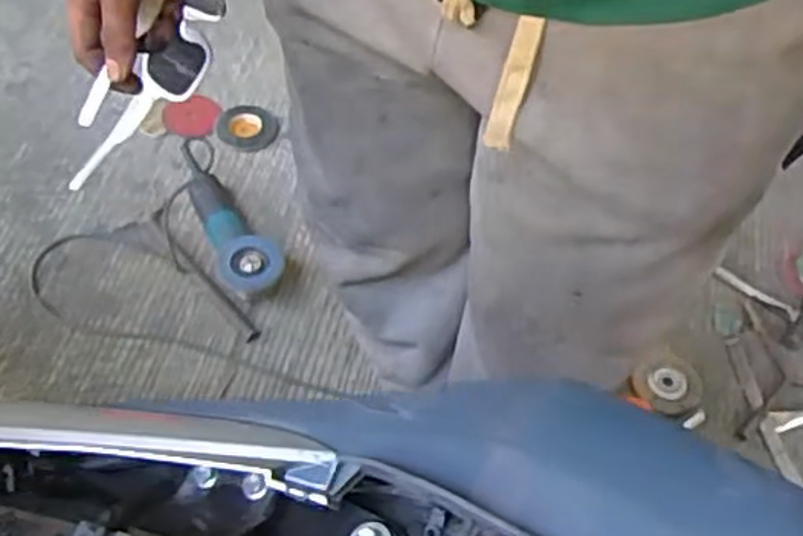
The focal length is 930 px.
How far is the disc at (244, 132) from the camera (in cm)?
155.5
